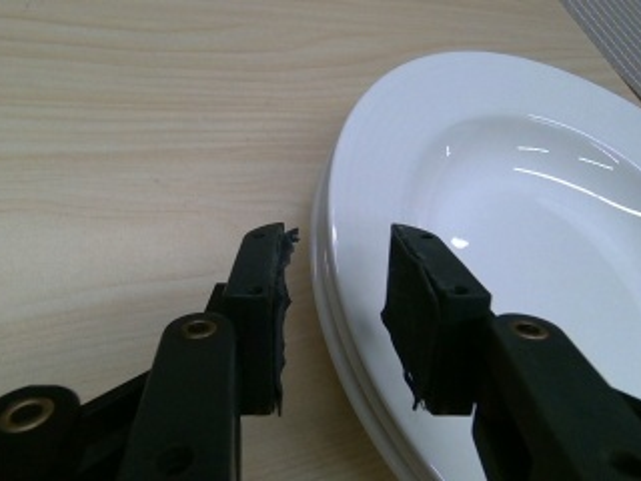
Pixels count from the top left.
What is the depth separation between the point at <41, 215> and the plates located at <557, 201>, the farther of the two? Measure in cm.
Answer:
6.4 cm more distance.
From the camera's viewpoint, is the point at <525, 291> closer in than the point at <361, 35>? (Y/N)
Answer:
Y.
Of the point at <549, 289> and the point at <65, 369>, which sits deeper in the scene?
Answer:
I think the point at <549, 289>.
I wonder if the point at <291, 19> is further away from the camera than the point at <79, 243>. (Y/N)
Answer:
Y.
